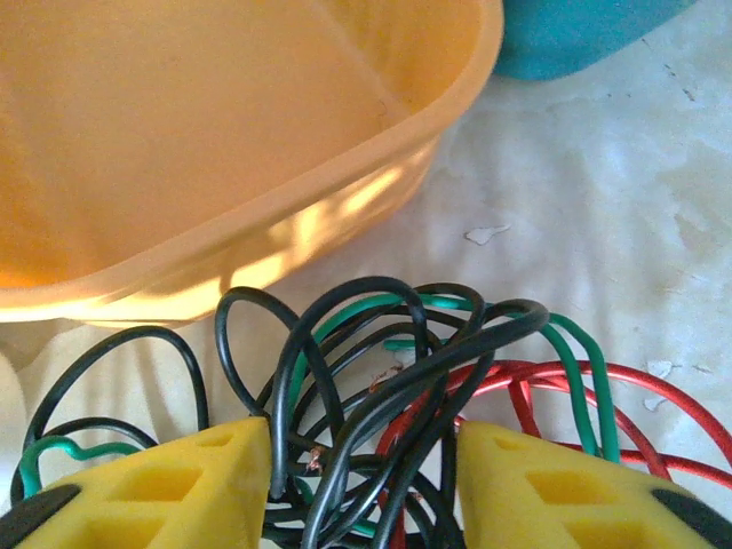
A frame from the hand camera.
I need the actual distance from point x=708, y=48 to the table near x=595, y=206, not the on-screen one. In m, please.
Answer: 0.102
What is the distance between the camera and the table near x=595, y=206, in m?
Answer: 0.167
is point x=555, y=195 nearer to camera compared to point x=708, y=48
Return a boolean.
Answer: true
